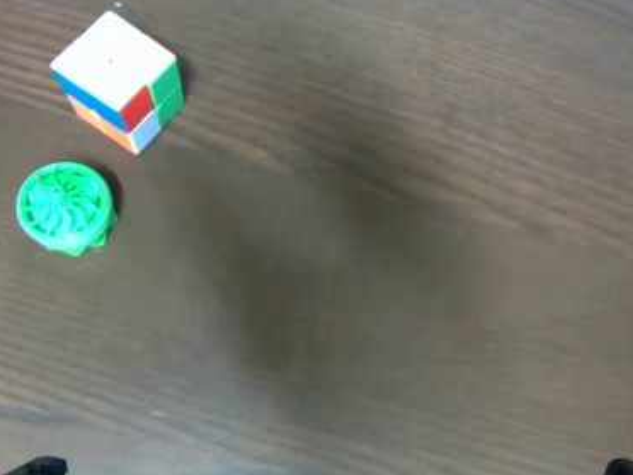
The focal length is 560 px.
[INFO] width across the green round toy: 5.2 cm
